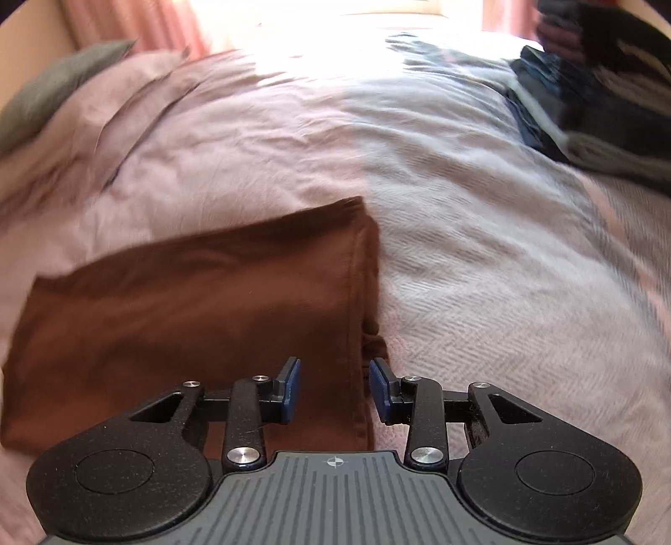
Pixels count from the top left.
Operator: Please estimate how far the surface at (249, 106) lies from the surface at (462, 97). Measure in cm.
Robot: 37.0 cm.
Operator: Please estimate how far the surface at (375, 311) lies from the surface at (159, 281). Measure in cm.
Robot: 19.9 cm.
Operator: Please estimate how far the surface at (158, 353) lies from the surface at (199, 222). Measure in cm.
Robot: 15.0 cm.
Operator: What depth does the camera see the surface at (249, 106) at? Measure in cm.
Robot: 47.6 cm.
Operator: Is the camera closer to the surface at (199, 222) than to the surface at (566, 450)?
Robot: No.
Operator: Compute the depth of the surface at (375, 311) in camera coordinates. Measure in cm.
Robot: 21.5 cm.
